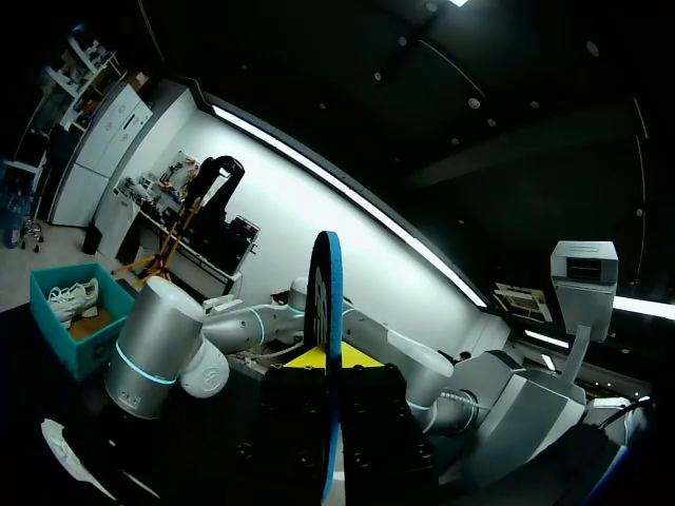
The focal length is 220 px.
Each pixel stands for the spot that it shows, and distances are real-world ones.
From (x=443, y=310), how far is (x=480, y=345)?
146.4 cm

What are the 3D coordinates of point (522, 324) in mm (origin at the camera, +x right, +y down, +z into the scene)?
(4094, 1440, 3437)

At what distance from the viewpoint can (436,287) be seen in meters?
3.793

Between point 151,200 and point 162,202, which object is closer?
point 151,200

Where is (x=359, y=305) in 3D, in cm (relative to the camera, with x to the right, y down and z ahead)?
(36.3, 72.5, 339.5)

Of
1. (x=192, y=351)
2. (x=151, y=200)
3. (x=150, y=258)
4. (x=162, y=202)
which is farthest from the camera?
(x=162, y=202)

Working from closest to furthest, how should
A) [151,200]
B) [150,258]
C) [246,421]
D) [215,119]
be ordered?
[246,421], [150,258], [151,200], [215,119]

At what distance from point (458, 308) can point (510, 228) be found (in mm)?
2086

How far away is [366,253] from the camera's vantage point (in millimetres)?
3402

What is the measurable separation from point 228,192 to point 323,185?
152.0 cm

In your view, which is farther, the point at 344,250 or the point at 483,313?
the point at 483,313

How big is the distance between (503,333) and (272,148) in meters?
5.846

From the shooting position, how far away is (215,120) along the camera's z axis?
270.0 centimetres

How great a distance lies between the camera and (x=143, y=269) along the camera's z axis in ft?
6.619

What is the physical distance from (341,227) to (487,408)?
10.061 feet

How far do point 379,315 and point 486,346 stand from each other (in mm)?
2856

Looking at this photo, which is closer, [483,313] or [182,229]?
[182,229]

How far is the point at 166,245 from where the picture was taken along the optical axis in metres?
2.167

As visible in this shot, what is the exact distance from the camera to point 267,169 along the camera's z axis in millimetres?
2968

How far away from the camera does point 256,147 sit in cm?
291.4

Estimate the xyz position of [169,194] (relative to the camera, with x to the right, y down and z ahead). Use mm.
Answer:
(-2457, -946, 2518)

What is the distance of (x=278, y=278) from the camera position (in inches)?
120.09

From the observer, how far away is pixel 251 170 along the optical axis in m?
2.900
